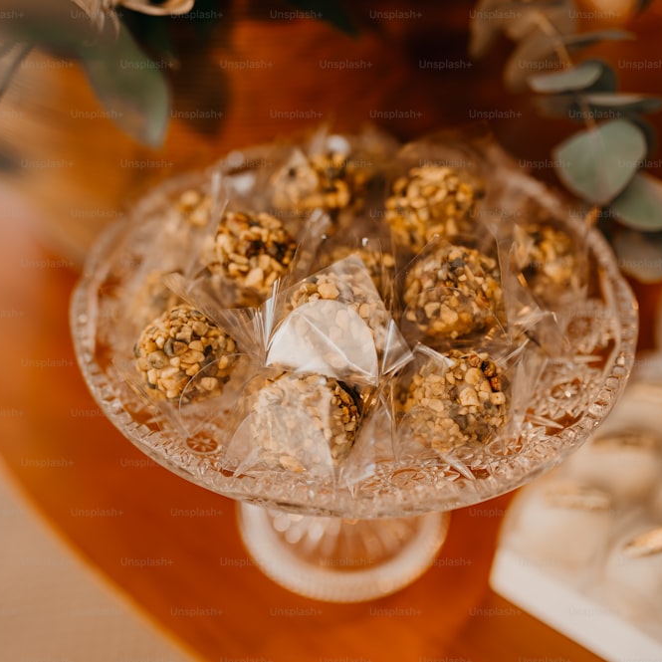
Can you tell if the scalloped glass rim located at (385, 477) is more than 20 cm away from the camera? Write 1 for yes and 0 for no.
1
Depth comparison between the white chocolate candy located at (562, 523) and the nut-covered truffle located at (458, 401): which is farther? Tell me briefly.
The white chocolate candy is more distant.
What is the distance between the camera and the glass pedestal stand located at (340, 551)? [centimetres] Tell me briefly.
Around 43.0 cm.
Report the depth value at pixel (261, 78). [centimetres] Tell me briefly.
About 41.9 cm from the camera.
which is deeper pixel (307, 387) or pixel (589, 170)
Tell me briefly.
Probably pixel (589, 170).
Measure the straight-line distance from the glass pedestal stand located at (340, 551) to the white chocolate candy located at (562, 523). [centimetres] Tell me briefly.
roughly 10.0 cm
